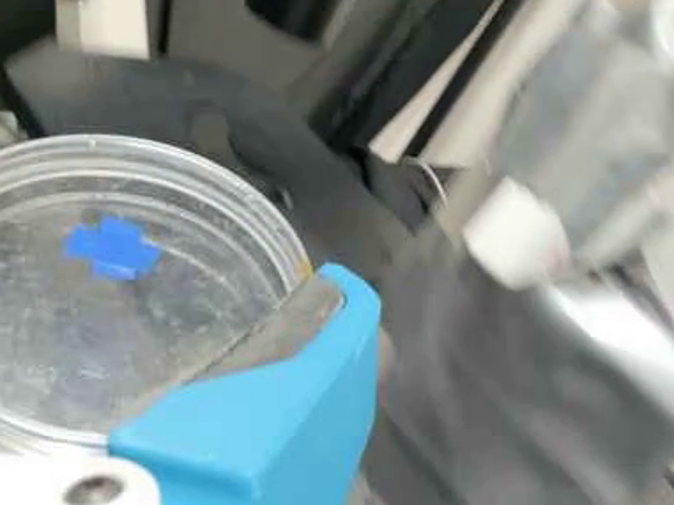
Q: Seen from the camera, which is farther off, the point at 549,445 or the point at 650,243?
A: point at 650,243
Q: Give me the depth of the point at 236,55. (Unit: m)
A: 1.247
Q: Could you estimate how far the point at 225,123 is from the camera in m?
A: 0.424
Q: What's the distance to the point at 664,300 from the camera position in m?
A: 0.277
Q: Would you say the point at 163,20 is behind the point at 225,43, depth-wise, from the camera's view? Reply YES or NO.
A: NO.
